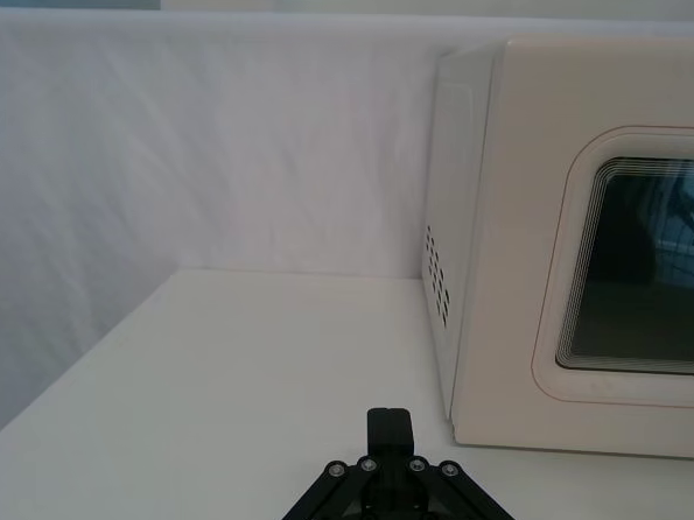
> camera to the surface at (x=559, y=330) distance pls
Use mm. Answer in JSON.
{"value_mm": 251}
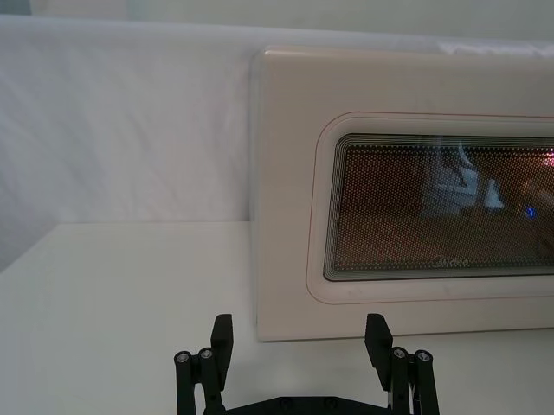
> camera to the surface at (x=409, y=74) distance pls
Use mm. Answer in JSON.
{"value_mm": 221}
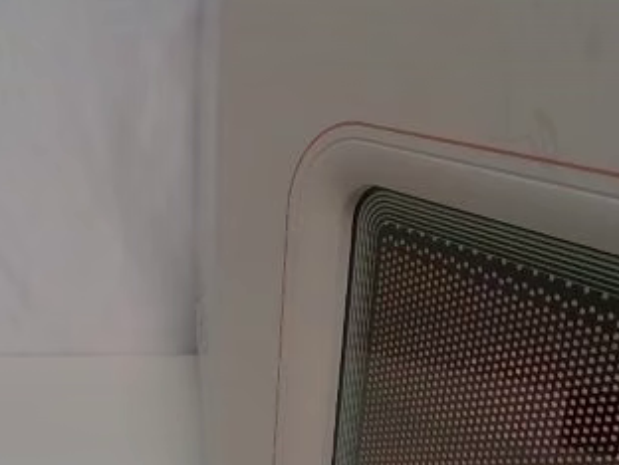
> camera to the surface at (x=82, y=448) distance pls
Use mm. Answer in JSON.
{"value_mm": 439}
